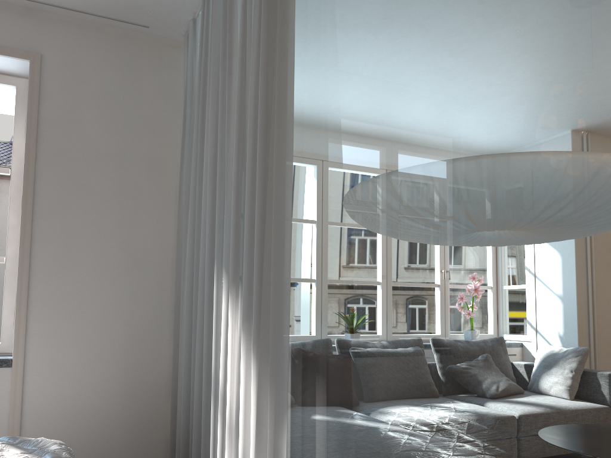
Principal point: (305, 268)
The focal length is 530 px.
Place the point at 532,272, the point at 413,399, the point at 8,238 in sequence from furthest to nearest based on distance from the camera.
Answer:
the point at 8,238 → the point at 413,399 → the point at 532,272

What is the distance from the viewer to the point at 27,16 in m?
3.02

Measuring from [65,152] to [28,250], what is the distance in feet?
1.96

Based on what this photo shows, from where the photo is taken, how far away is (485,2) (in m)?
1.02

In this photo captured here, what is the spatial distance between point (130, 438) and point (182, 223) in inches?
50.8

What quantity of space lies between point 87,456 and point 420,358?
2507 millimetres

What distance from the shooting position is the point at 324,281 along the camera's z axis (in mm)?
1594

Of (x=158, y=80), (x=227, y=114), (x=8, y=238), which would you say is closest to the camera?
(x=227, y=114)

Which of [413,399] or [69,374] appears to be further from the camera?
[69,374]

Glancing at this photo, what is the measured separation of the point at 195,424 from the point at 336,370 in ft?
3.90

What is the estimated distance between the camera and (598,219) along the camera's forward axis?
0.78 meters

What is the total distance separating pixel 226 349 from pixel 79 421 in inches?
54.6

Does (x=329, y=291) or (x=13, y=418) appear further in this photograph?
(x=13, y=418)

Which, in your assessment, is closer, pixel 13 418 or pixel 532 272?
pixel 532 272

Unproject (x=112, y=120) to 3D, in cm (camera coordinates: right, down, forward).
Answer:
(-116, -89, 317)

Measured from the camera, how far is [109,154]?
315 centimetres

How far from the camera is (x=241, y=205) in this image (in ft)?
7.00

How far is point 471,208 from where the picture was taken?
3.37ft

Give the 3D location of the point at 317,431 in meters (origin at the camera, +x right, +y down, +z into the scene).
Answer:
(0.04, 0.49, 1.59)

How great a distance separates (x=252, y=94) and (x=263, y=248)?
0.60m

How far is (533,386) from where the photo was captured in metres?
0.87

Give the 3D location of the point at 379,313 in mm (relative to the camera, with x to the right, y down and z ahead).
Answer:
(183, 111, 1309)

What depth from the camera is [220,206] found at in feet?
7.43
